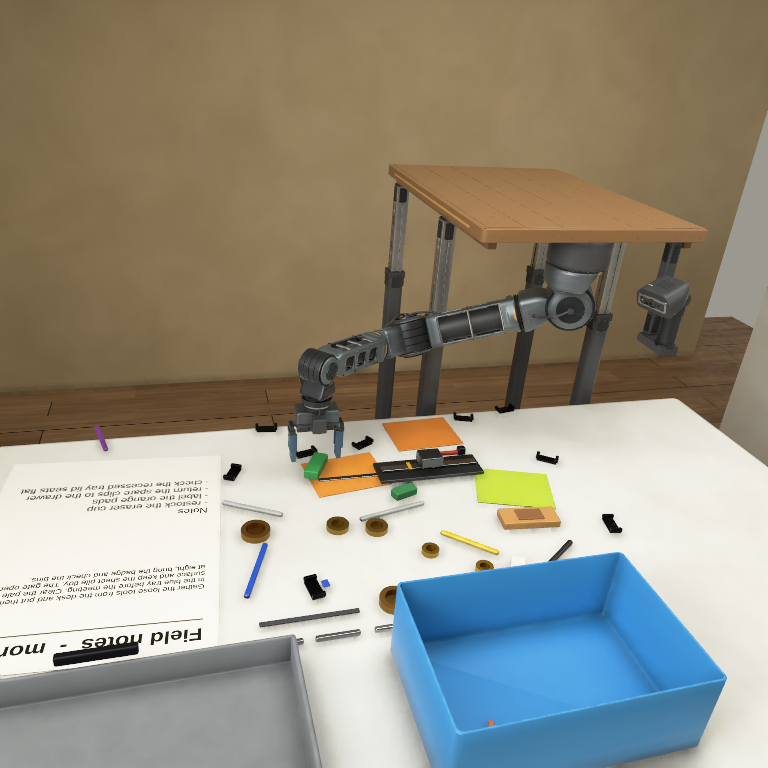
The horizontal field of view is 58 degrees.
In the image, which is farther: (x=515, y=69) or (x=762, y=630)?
(x=515, y=69)

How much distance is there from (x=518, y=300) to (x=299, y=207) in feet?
6.108

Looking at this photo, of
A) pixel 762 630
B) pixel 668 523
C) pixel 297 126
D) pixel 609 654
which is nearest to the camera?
pixel 609 654

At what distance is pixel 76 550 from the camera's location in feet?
4.380

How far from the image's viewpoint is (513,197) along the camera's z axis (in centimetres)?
179.3

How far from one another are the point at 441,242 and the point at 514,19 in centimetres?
195.1

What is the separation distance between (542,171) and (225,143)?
1538 millimetres

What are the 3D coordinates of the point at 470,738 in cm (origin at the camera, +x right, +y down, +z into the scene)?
(11.1, 45.6, 88.7)

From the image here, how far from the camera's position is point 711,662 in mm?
1018

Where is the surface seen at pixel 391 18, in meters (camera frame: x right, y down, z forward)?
(0.033, -1.595, 3.011)

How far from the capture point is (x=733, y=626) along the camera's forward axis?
1289mm

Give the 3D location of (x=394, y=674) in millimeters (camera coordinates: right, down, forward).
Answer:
(17, 478, 1136)

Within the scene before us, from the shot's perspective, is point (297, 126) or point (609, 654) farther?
point (297, 126)

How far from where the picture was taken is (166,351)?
135.10 inches

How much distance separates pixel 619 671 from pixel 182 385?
277.6 centimetres

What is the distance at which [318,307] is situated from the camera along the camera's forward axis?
3.539 metres

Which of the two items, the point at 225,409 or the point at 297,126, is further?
the point at 225,409

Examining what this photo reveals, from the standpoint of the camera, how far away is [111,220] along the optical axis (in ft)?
10.120

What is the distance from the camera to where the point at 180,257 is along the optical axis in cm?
324.0

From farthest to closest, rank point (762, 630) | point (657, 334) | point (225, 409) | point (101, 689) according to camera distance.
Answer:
point (225, 409), point (657, 334), point (762, 630), point (101, 689)

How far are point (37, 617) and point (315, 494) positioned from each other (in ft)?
1.958

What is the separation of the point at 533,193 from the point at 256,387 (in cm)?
205.8

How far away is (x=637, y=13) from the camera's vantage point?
328.4cm
